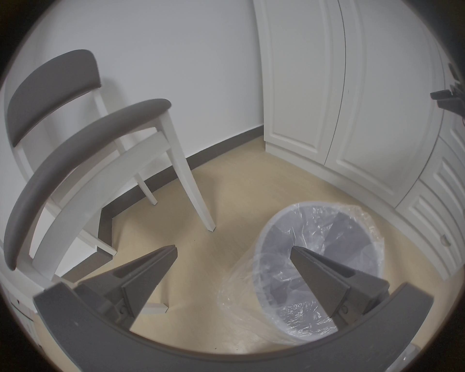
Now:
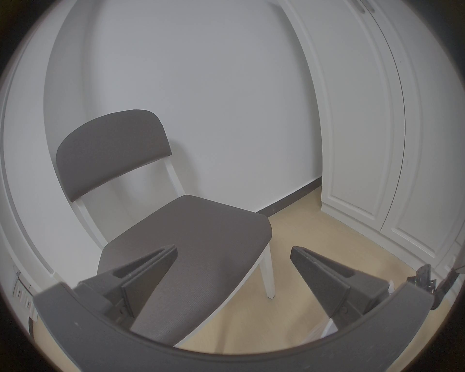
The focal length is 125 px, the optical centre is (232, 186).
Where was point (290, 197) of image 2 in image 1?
[234, 139]
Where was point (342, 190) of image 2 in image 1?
[283, 125]
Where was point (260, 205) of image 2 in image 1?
[202, 146]
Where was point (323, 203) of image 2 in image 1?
[267, 143]
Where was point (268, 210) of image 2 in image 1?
[212, 152]
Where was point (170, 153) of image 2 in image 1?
[100, 85]
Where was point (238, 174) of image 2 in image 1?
[174, 109]
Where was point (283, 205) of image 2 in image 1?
[227, 148]
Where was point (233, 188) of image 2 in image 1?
hidden
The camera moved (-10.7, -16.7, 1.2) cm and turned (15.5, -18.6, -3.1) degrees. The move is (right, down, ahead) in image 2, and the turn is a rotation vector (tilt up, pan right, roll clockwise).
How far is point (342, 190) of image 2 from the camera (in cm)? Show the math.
Match in image 1: (283, 125)
Lens distortion: too large to triangulate
Depth: about 53.0 cm
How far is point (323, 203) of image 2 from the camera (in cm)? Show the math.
Match in image 1: (267, 143)
Lens distortion: too large to triangulate
Depth: about 70.1 cm
